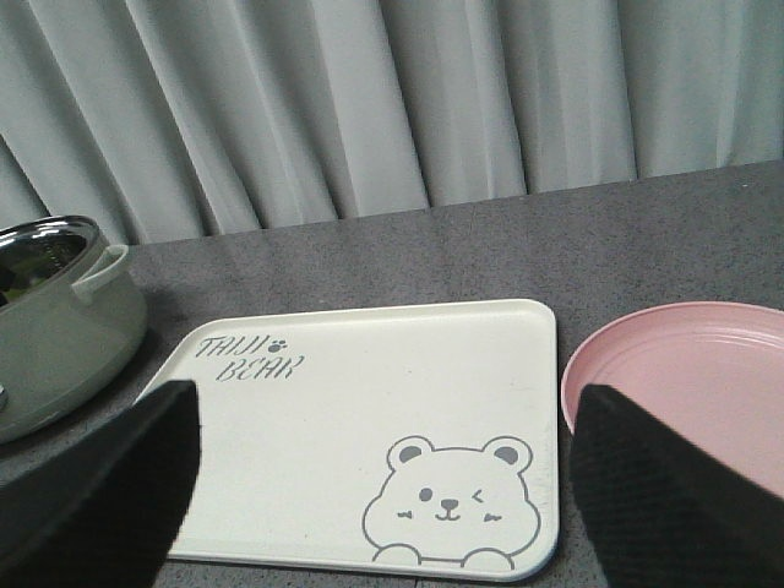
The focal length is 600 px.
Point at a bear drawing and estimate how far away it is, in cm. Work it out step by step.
Pixel: (453, 505)
Opposite edges: (370, 503), (531, 503)
Span in the image = 531 − 370 = 161 px
Real span ≈ 10.8 cm
Distance from the camera = focal length × real span ÷ span in the image = 600 × 10.8 ÷ 161 = 40.2 cm
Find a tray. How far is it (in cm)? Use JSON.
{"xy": [380, 440], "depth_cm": 46.7}
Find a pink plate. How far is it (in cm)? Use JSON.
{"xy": [701, 364], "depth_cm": 45.0}
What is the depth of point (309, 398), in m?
0.53
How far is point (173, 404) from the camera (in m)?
0.10
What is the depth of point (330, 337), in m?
0.60
